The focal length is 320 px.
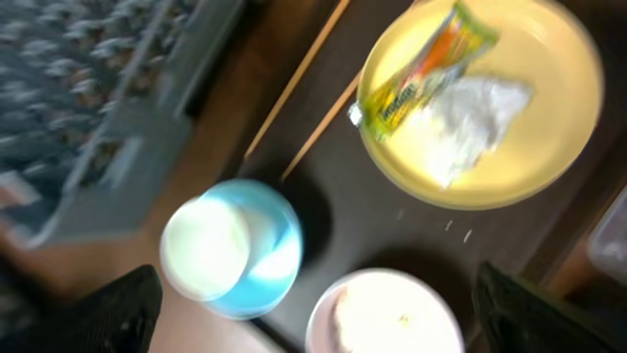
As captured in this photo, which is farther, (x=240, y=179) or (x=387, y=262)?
(x=240, y=179)

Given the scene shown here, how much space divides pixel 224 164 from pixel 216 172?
0.55 inches

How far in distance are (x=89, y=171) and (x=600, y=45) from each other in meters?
0.446

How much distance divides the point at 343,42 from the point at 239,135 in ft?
0.477

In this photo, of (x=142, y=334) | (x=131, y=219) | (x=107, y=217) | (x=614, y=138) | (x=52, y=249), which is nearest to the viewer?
(x=142, y=334)

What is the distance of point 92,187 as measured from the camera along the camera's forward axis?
0.966 ft

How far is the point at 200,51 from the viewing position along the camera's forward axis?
31.3 centimetres

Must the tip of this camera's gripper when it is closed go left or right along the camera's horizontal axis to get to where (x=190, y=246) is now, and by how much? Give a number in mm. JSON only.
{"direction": "left", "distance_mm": 96}

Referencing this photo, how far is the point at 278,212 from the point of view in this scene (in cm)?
27.9

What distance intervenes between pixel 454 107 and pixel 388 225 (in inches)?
4.67

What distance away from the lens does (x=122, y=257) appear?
0.384 m

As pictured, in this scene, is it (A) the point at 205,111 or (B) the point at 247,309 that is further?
(A) the point at 205,111

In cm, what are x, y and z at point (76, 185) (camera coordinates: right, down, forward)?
(-20.7, 0.9, 27.9)

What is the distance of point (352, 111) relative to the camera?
30.2 centimetres

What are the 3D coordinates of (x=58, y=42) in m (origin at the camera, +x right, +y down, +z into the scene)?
(-0.328, -0.172, 0.409)

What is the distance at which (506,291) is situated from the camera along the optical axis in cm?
7.6

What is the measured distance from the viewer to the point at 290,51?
0.336 m

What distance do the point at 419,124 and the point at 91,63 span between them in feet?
1.306

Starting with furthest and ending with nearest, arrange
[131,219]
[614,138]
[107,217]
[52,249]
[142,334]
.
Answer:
[52,249] > [131,219] > [107,217] > [614,138] > [142,334]

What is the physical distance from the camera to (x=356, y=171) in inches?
12.10

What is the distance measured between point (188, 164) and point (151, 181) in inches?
1.75

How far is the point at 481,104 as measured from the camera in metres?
0.261

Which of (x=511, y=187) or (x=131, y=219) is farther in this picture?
(x=131, y=219)

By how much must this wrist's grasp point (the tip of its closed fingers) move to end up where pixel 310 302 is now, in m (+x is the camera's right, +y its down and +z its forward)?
(0.000, 0.091, 0.220)

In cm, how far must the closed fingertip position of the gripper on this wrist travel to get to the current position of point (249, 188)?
20.0

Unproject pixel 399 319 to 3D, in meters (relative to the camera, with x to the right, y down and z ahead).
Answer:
(0.078, 0.127, 0.279)

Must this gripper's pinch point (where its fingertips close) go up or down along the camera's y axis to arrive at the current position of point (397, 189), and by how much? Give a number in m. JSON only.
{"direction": "up", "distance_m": 0.021}
